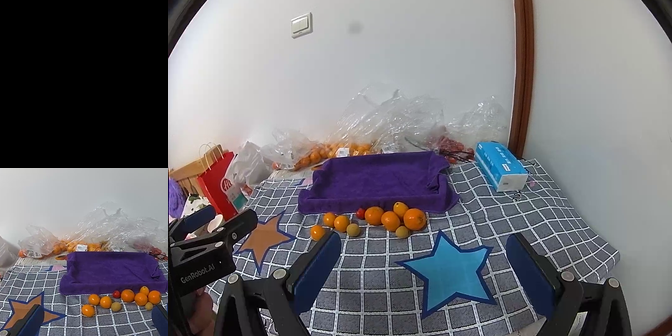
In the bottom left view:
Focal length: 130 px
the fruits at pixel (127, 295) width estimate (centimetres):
4.3
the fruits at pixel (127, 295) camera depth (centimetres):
36.5
